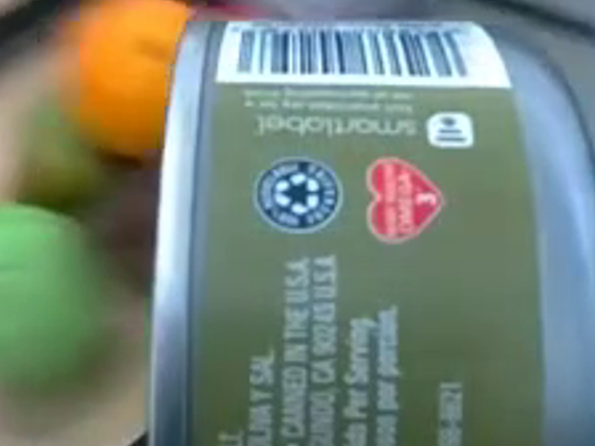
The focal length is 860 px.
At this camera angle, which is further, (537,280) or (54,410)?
(54,410)

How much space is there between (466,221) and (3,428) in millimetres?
344

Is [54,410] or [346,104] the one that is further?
[54,410]

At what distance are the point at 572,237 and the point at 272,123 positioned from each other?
28mm

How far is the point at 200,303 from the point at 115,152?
333 millimetres

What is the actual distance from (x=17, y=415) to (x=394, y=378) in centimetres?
34.3

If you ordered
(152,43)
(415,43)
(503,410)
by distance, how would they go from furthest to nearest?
(152,43) → (415,43) → (503,410)

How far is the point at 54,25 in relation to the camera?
26.46 inches

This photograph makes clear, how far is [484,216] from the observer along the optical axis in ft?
0.24

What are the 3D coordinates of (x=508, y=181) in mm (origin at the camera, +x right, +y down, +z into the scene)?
(18, -3, 76)

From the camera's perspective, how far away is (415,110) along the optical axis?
8.0cm

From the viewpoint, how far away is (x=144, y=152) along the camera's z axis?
38.0cm

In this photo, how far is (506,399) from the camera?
0.07 metres

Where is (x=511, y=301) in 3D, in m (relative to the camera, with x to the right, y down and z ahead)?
(0.017, 0.006, 0.070)

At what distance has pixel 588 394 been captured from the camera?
6.9cm

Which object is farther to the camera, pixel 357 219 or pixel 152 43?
pixel 152 43

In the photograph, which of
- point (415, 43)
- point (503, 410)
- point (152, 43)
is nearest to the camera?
point (503, 410)

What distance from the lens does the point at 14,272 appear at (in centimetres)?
33.5

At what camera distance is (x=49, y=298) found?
339 millimetres

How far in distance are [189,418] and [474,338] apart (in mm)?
23

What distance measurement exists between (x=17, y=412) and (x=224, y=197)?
337 mm

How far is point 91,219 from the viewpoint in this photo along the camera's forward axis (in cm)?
36.7

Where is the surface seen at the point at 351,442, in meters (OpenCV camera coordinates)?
(0.004, 0.017, 0.066)
